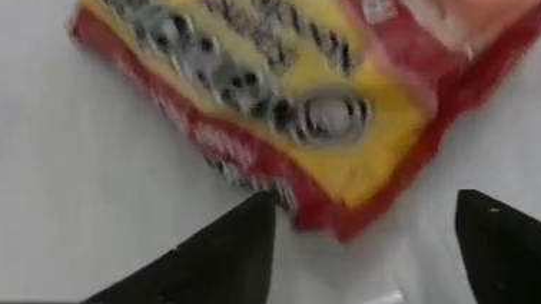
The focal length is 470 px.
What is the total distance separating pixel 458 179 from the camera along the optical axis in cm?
13.6

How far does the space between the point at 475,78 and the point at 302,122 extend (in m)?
0.048

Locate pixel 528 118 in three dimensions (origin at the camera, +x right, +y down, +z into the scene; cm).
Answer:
(8.4, -1.1, 14.1)

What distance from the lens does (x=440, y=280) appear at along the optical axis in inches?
4.89

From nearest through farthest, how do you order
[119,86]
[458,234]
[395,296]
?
[458,234]
[395,296]
[119,86]

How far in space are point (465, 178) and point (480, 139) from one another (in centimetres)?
1.5

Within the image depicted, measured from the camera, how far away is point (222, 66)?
0.422ft

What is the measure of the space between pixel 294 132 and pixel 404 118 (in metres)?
0.028

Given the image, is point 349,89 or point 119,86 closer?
point 349,89

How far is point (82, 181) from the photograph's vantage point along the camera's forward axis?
0.494 ft

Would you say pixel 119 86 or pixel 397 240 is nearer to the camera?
pixel 397 240

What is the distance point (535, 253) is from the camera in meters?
0.070

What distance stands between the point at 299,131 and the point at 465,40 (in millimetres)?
50

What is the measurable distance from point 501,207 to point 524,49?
0.178 ft

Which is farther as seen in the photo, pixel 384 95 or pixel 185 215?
pixel 185 215

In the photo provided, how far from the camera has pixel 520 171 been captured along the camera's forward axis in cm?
13.4

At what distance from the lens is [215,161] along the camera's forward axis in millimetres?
134

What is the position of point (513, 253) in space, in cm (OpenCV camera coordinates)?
(4.2, 1.8, 7.7)

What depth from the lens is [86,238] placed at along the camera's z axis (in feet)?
0.467

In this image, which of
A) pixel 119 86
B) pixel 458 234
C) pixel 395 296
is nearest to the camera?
pixel 458 234

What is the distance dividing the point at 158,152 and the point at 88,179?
0.022 metres

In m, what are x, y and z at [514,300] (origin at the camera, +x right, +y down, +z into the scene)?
(0.042, 0.026, 0.078)

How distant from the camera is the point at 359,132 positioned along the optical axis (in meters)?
0.117
